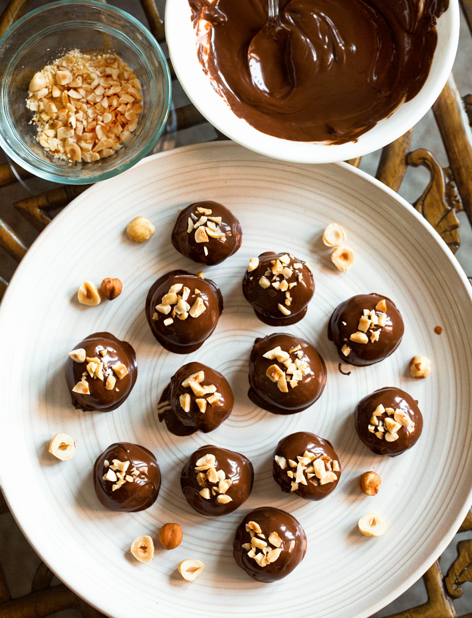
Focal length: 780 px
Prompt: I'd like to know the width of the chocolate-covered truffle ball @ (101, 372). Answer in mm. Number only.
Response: 35

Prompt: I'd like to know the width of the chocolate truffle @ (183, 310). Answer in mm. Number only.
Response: 37

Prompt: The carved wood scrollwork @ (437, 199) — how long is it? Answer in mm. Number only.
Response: 60

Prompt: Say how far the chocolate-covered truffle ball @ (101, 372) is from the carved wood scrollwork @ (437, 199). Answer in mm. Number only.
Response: 203

